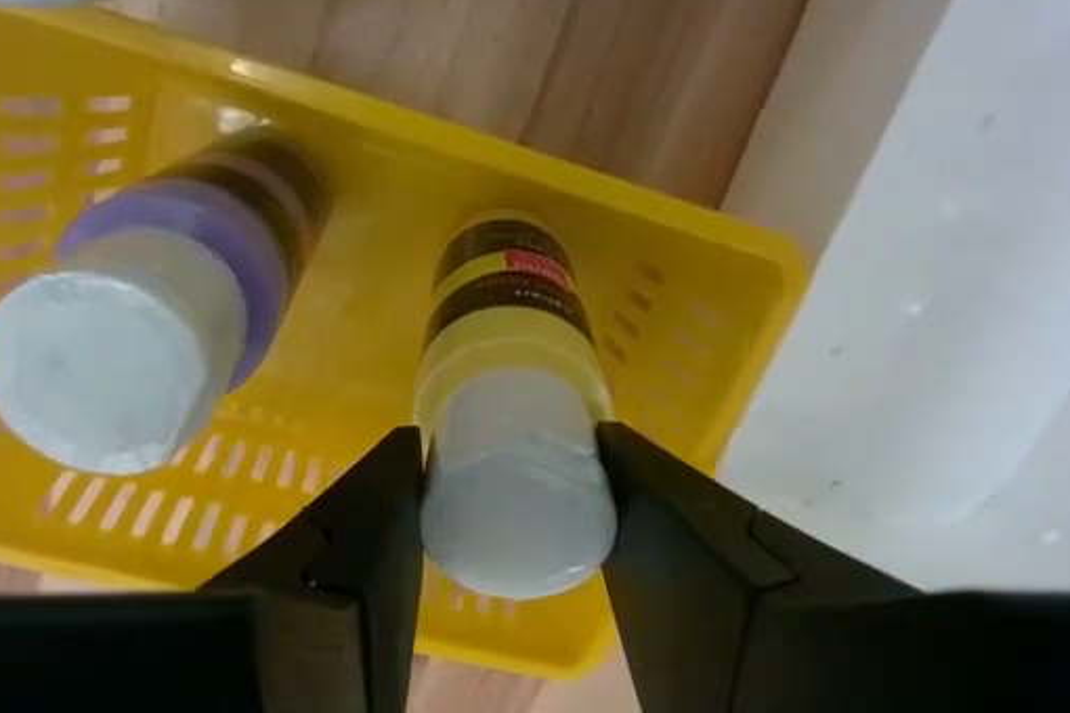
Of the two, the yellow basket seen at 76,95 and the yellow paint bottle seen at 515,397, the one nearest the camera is the yellow paint bottle.
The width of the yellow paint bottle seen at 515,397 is 3.0 centimeters.
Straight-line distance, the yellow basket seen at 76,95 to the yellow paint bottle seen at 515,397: 10.9 centimeters.
